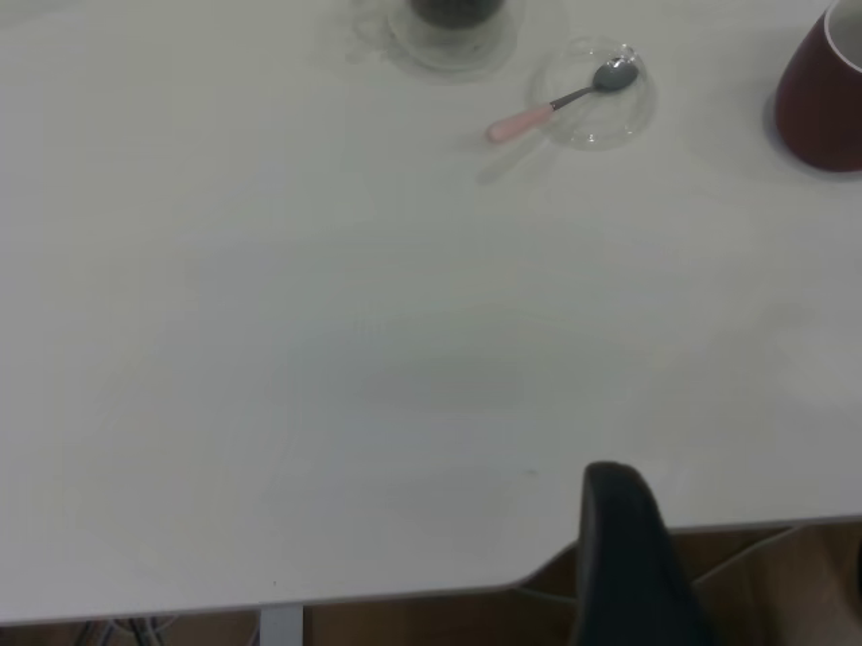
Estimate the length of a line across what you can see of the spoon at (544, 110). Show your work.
Actual span ≈ 11.9 cm
Opposite edges: (489, 138), (635, 65)
Span in the image = √((635 − 489)² + (138 − 65)²) = 163 px
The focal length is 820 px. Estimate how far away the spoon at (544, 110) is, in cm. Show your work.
Distance from the camera = focal length × actual span / span in the image = 820 × 11.9 / 163 = 59.9 cm
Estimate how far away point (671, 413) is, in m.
0.49
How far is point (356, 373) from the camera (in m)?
0.50
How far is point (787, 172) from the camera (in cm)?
55.5
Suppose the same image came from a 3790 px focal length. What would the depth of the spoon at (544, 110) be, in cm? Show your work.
Distance from the camera = focal length × actual span / span in the image = 3790 × 11.9 / 163 = 276.7 cm
